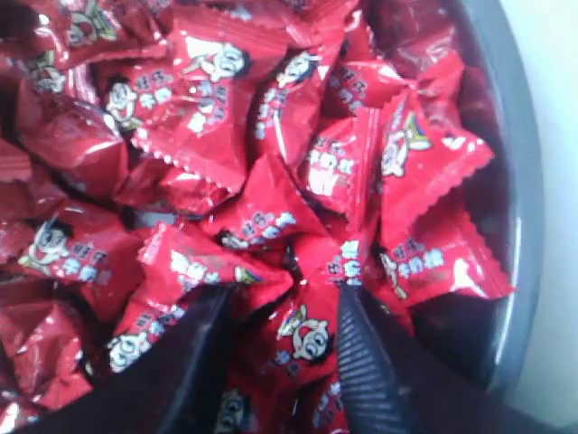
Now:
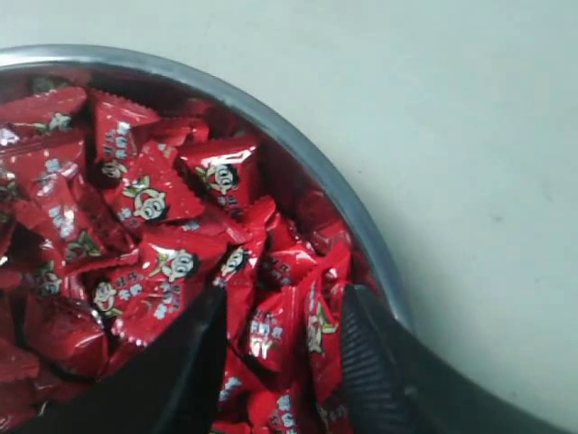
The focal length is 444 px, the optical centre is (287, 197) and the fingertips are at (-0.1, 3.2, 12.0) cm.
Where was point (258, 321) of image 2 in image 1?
[321, 151]
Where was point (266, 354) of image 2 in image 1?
[330, 191]
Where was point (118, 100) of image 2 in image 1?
out of view
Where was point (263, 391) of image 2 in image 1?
[322, 235]
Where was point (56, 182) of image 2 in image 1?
out of view
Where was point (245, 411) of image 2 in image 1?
[293, 256]
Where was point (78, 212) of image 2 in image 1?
out of view
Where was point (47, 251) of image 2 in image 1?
[44, 38]
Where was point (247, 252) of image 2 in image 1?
[315, 58]
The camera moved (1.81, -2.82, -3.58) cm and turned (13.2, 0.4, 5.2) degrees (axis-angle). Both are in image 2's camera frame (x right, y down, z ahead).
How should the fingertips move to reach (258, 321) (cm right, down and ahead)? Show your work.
Match in image 1: (321, 151)
Lens distortion: small
With the camera's turn undone = (321, 151) rotated by (-13.2, -0.4, -5.2) degrees = (318, 251)
Disparity in y = 251 - 321 = -70 px
Pixels from centre = 251 - 197 = 54 px
Depth = (focal length · move down - pixels from centre · move ahead) / disparity = (444 · (-2.82) - 54 · (-3.58)) / (-70) = (-1252.08 - (-193.32)) / (-70) = -1058.76 / (-70) = 15.1 cm
Right of the camera = (x - centre x) · depth / focal length = (258 - 287) · 15.1 / 444 = -1.0 cm
Down from the camera = (y - centre y) · depth / focal length = (321 - 197) · 15.1 / 444 = 4.2 cm
From the fingertips = (right, down, depth) - fingertips = (-1.0, 4.2, 15.1) - (-0.1, 3.2, 12.0) = (-0.9, 1.0, 3.1) cm
Would the fingertips close on that exact spot? no
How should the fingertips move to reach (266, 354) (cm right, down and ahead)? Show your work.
Match in image 1: (330, 191)
Lens distortion: small
With the camera's turn undone = (330, 191) rotated by (-13.2, -0.4, -5.2) degrees = (332, 291)
Disparity in x = 332 - 266 = 66 px
Pixels from centre = 332 - 287 = 45 px
Depth = (focal length · move right - pixels from centre · move ahead) / disparity = (444 · 1.81 - 45 · (-3.58)) / 66 = (803.64 - (-161.1)) / 66 = 964.74 / 66 = 14.6 cm
Right of the camera = (x - centre x) · depth / focal length = (266 - 287) · 14.6 / 444 = -0.7 cm
Down from the camera = (y - centre y) · depth / focal length = (354 - 197) · 14.6 / 444 = 5.2 cm
From the fingertips = (right, down, depth) - fingertips = (-0.7, 5.2, 14.6) - (-0.1, 3.2, 12.0) = (-0.6, 2.0, 2.6) cm
Would the fingertips close on that exact spot? no
